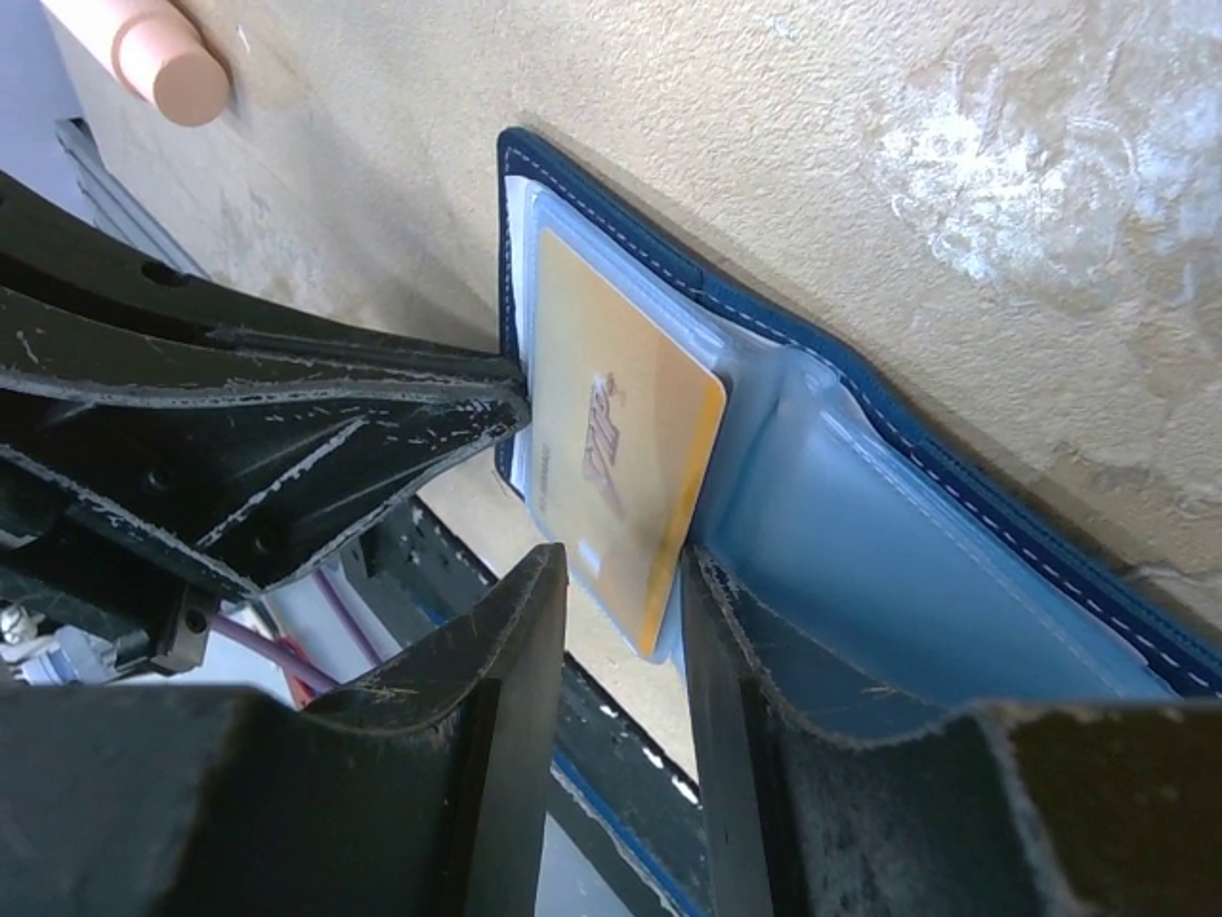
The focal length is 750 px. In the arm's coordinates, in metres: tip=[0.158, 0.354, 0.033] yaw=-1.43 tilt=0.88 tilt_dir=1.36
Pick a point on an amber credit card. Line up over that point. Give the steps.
Amber credit card: pixel (631, 409)
Going straight down, the gripper lands at: (650, 542)
Gap right in the image ~ -0.005 m
Gap up in the image ~ 0.030 m
Image right, in the arm's axes = (cos(yaw), sin(yaw)) = (cos(-1.43), sin(-1.43)) = (0.140, -0.990)
Image up, in the arm's axes = (-sin(yaw), cos(yaw)) = (0.990, 0.140)
Move = gap right * image right + gap up * image up = -0.005 * (0.140, -0.990) + 0.030 * (0.990, 0.140) = (0.029, 0.009) m
Target = tip + move = (0.158, 0.354) + (0.029, 0.009) = (0.187, 0.363) m
Distance to move = sqrt(0.029**2 + 0.009**2) = 0.030 m
Lined up before moving (within 0.02 m)? 0.030 >= 0.02, so no
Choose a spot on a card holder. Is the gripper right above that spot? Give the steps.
Card holder: pixel (884, 545)
Going straight down, the gripper lands at: (650, 542)
Gap right in the image ~ 0.046 m
Gap up in the image ~ 0.027 m
Image right, in the arm's axes = (cos(yaw), sin(yaw)) = (cos(-1.43), sin(-1.43)) = (0.140, -0.990)
Image up, in the arm's axes = (-sin(yaw), cos(yaw)) = (0.990, 0.140)
Move = gap right * image right + gap up * image up = 0.046 * (0.140, -0.990) + 0.027 * (0.990, 0.140) = (0.033, -0.042) m
Target = tip + move = (0.158, 0.354) + (0.033, -0.042) = (0.191, 0.312) m
Distance to move = sqrt(0.033**2 + (-0.042)**2) = 0.053 m
Lined up (within 0.02 m)? 0.053 >= 0.02, so no
